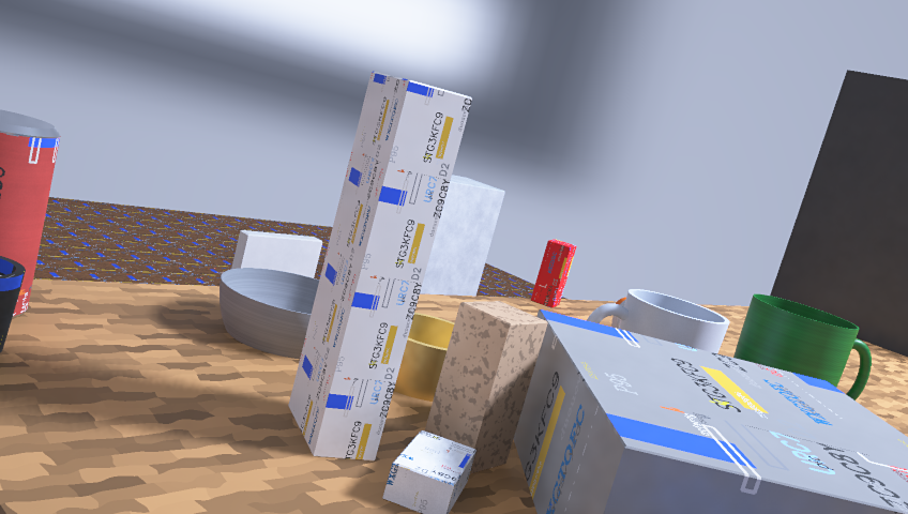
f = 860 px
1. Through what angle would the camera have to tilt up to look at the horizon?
About 10 degrees.
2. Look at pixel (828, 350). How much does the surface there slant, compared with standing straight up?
About 1 degree.
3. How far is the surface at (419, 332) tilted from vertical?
About 1 degree.
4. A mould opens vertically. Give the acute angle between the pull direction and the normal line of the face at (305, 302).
About 72 degrees.
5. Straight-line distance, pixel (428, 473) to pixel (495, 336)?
About 9 cm.
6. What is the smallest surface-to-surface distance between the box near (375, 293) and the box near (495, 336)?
About 4 cm.
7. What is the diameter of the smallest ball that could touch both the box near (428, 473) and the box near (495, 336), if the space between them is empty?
About 1 cm.
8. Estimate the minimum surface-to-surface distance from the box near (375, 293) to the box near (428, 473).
About 2 cm.
